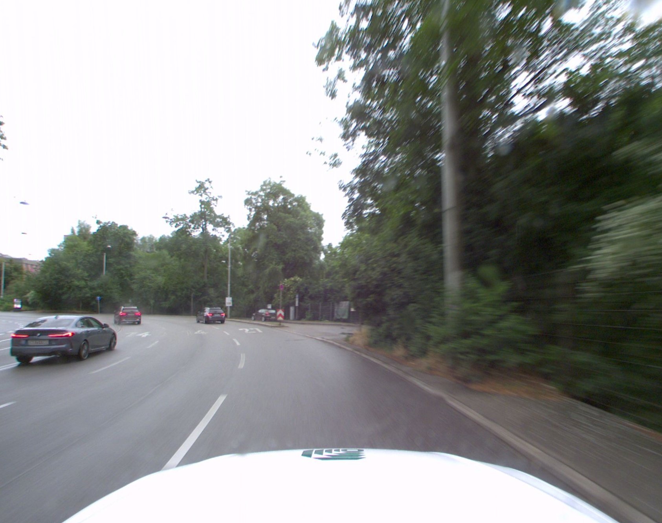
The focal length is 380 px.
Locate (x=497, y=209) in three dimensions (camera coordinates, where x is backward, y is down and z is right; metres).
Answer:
(-8.33, -1.07, 3.55)

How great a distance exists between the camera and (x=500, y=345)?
6692 millimetres

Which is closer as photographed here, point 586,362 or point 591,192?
point 586,362

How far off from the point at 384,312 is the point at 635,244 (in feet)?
29.1

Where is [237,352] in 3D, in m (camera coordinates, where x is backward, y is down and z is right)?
(-12.62, 3.07, -3.19)

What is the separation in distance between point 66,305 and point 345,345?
77.0 metres

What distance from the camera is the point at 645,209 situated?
4.68 m

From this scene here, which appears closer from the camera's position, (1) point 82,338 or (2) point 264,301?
(1) point 82,338

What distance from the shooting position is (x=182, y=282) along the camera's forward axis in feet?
209

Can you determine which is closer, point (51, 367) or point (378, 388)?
point (378, 388)

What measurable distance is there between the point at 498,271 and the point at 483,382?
4.23m

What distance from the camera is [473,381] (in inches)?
262

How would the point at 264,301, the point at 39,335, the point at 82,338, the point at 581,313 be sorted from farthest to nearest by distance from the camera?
the point at 264,301, the point at 82,338, the point at 39,335, the point at 581,313

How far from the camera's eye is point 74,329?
37.6ft

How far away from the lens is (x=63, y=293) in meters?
70.0

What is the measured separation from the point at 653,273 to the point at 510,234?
14.2 feet

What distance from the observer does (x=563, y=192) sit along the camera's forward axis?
7688 millimetres

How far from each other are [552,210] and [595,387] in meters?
3.31

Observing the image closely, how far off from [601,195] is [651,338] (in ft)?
9.74

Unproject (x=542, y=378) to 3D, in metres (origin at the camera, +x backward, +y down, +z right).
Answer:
(-6.26, 1.94, 3.55)

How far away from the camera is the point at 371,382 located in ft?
23.9

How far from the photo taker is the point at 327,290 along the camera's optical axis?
4148 cm

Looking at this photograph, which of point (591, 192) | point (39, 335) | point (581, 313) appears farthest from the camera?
point (39, 335)
